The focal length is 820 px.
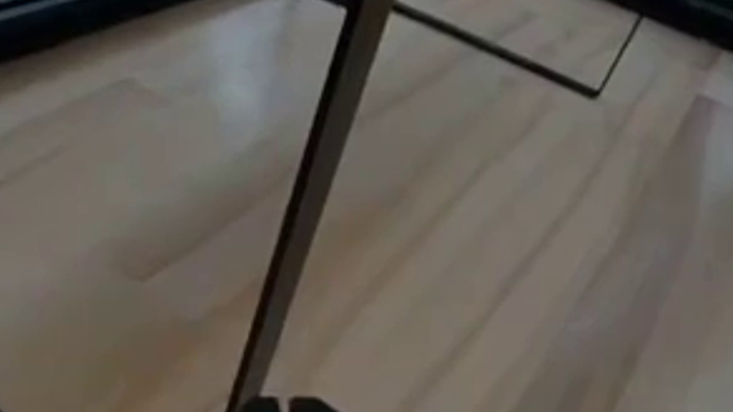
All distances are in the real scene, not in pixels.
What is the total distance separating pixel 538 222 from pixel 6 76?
235 mm

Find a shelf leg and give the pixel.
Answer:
(332, 119)

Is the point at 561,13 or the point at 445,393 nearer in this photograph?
the point at 445,393

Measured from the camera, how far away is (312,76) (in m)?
0.418

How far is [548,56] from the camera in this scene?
535 millimetres

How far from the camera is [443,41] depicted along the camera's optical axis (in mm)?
510

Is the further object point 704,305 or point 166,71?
point 166,71

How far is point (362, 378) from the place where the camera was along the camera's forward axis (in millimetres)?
249

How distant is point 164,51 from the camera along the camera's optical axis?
393 mm

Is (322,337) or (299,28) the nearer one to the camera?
(322,337)

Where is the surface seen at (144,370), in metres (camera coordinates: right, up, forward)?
(-0.063, -0.047, 0.223)

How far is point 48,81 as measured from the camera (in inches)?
13.36

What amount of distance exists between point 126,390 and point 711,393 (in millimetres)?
203

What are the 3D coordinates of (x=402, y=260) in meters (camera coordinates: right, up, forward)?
(0.012, -0.021, 0.310)

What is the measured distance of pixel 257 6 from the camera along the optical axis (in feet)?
1.549

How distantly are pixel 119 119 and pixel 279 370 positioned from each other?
0.481 feet

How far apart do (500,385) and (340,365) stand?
2.13 inches

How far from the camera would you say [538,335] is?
29.6 centimetres
